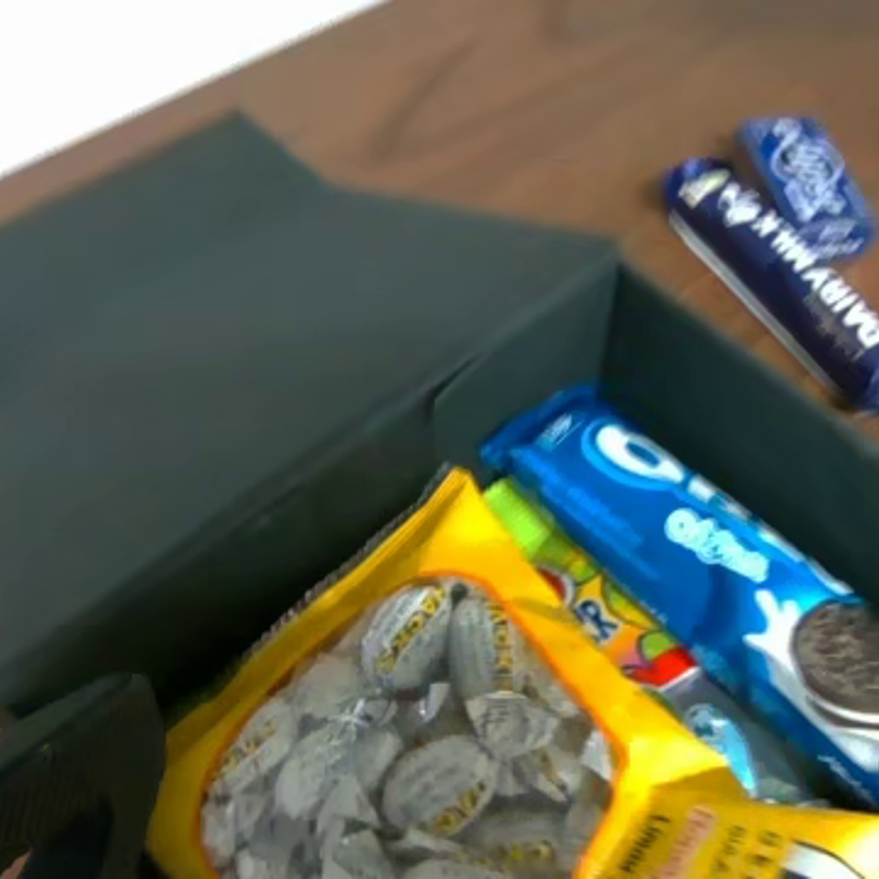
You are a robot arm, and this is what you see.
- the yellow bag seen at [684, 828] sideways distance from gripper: right by 3.4 cm
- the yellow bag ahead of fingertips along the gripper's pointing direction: 3.6 cm
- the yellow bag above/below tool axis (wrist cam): down by 6.7 cm
